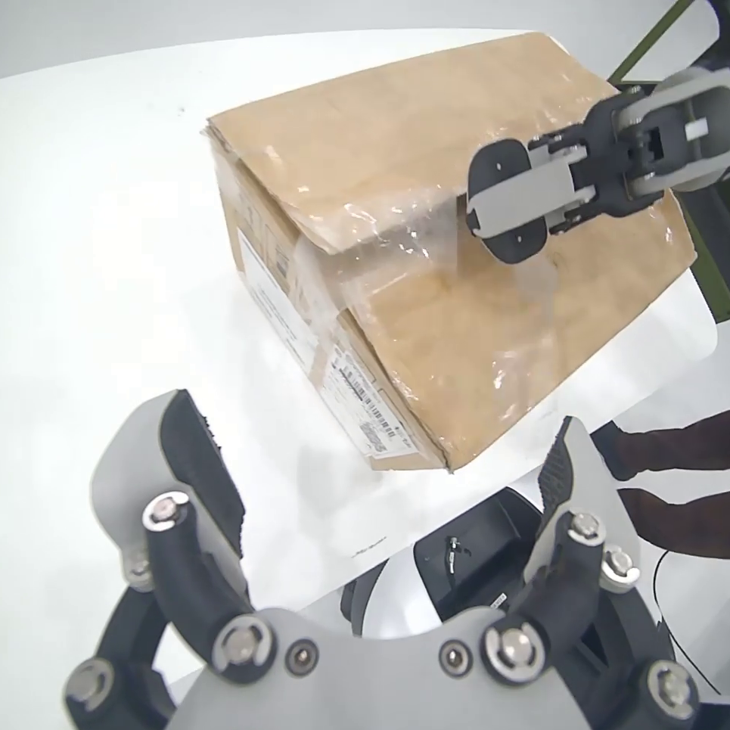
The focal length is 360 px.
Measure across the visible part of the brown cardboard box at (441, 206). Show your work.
Actual span ~ 24.2 cm
Edges: (365, 71), (546, 394)
Apparent span = sqrt((546 - 365)**2 + (394 - 71)**2) = 370 px
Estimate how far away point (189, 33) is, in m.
1.074
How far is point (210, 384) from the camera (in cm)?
31.7
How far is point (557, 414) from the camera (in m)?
0.409
